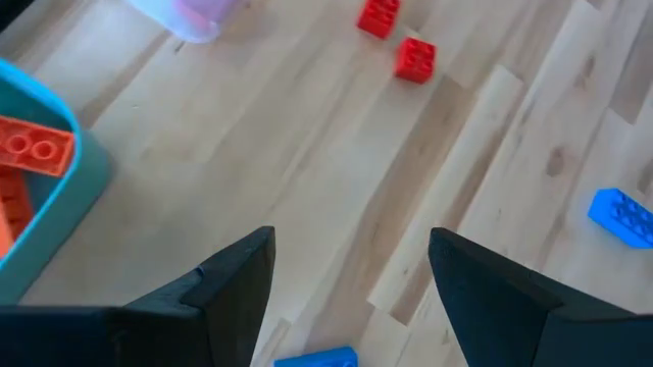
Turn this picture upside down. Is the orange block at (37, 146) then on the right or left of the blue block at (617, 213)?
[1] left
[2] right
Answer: 2
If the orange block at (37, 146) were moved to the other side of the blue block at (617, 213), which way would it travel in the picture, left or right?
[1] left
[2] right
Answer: 2
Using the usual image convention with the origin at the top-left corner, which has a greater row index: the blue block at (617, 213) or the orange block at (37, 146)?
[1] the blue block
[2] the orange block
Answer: 1
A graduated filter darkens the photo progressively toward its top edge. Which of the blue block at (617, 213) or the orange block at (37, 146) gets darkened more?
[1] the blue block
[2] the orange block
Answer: 2
